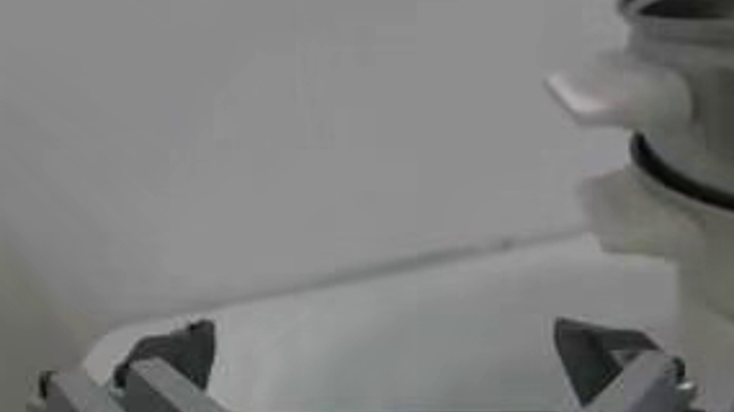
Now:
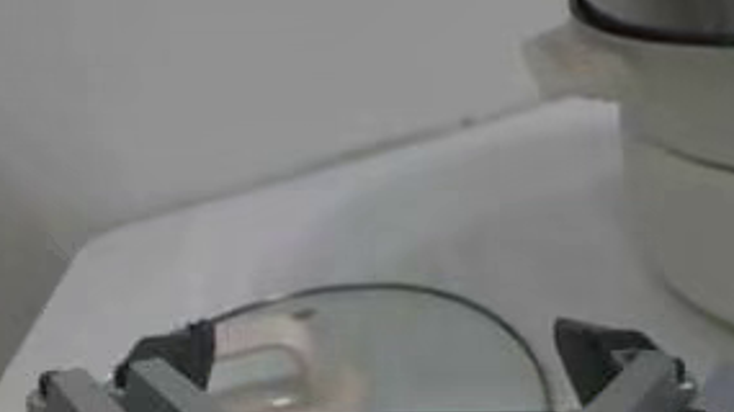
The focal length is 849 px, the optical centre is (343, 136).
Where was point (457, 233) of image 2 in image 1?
[491, 369]
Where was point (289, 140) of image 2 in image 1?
[320, 248]
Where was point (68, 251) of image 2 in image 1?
[82, 342]
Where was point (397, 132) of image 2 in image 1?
[432, 249]
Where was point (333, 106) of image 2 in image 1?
[368, 217]
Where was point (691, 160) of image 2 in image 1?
out of view
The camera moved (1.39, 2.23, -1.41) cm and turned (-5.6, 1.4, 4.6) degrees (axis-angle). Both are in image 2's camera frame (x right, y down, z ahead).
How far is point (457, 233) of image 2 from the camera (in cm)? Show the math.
Match in image 1: (491, 369)
Lens distortion: small
Corrected for the turn = (491, 369) rotated by (5.6, -1.4, -4.6) degrees = (481, 270)
Disparity in y = 270 - 233 = 37 px
Pixels from centre = 270 - 136 = 134 px
Depth = (focal length * move down - pixels from centre * move ahead) / disparity = (849 * 2.23 - 134 * (-1.41)) / 37 = (1893.27 - (-188.94)) / 37 = 2082.21 / 37 = 56.3 cm
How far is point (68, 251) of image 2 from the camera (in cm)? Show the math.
Match in image 1: (82, 342)
Lens distortion: small
Corrected for the turn = (82, 342) rotated by (5.6, -1.4, -4.6) degrees = (78, 278)
Disparity in y = 278 - 251 = 27 px
Pixels from centre = 278 - 136 = 142 px
Depth = (focal length * move down - pixels from centre * move ahead) / disparity = (849 * 2.23 - 142 * (-1.41)) / 27 = (1893.27 - (-200.22)) / 27 = 2093.49 / 27 = 77.5 cm
